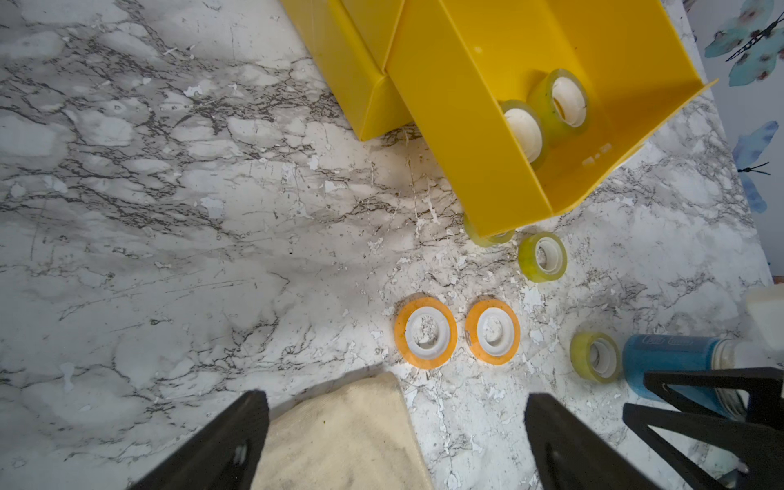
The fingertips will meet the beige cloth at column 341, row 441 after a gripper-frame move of 4 cm left, 11 cm down and 5 cm forward.
